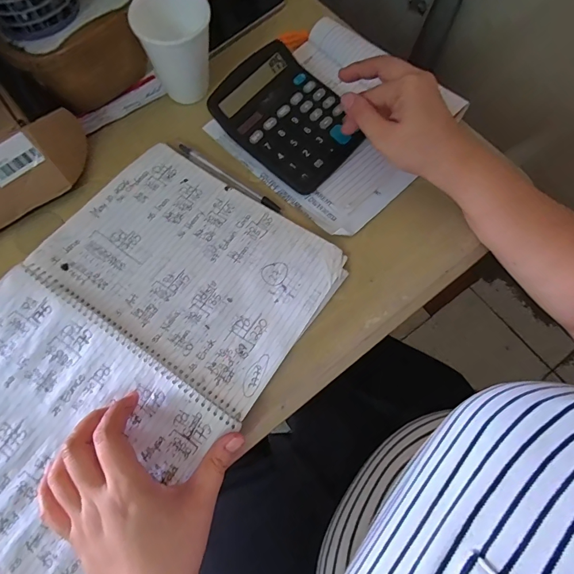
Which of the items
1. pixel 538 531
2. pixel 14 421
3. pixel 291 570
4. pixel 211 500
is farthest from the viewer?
pixel 291 570

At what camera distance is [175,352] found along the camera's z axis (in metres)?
0.341

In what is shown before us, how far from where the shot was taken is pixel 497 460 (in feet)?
0.756

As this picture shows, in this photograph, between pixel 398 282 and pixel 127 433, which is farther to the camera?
pixel 398 282

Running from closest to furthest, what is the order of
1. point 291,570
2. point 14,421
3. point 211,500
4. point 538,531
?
point 538,531 < point 211,500 < point 14,421 < point 291,570

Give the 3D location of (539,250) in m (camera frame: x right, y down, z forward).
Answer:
(0.227, -0.033, 0.346)

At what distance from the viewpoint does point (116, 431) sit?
0.282m

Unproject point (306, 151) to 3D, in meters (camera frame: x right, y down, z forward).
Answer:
(0.021, -0.142, 0.402)

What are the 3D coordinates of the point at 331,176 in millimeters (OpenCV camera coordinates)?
(48, -119, 415)

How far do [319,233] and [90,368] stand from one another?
0.243 m

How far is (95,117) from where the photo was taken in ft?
1.469

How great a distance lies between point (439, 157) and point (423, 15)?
806 mm

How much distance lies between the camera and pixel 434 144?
13.38 inches

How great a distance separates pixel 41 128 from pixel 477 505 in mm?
473

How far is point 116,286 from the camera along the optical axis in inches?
14.30

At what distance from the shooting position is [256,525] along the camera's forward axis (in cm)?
45.5

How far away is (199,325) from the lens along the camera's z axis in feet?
1.154

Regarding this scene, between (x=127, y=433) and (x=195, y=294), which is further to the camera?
(x=195, y=294)

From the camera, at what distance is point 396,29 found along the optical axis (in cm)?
99.1

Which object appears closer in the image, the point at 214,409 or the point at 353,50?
the point at 214,409

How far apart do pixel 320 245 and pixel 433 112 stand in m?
0.153

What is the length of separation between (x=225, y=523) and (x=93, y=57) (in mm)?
540

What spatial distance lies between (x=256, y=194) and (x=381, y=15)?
2.913 feet
